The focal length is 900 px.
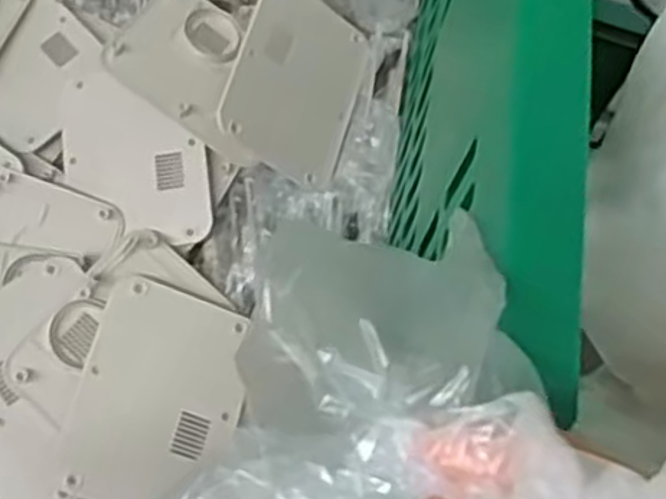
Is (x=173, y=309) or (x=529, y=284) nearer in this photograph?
(x=529, y=284)

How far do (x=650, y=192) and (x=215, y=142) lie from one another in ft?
1.004

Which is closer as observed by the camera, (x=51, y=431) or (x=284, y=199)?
(x=51, y=431)

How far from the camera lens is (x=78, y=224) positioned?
0.566 meters

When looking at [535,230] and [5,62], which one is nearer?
[535,230]

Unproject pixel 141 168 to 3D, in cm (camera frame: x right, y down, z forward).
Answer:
(-12.7, -5.4, 58.0)

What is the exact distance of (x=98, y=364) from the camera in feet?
1.670

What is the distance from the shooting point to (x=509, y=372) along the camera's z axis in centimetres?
23.1

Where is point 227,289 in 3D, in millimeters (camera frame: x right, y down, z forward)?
(-69, 25, 578)

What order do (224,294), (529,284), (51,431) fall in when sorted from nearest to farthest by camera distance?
(529,284), (51,431), (224,294)

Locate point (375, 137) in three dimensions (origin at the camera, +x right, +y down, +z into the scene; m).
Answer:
(0.027, -0.075, 0.600)

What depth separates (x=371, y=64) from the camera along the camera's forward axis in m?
0.633

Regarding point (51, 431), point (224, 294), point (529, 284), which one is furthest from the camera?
point (224, 294)

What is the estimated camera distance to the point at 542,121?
0.273m

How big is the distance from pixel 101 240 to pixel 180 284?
0.064 m

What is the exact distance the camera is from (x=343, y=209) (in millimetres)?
591

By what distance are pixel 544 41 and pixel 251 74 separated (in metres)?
0.309

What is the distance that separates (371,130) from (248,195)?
93mm

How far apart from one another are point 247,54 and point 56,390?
9.38 inches

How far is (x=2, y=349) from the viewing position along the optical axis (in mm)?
510

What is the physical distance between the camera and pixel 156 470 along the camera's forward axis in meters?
0.509

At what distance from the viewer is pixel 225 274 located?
1.912 feet

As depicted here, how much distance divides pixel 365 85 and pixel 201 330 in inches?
8.36
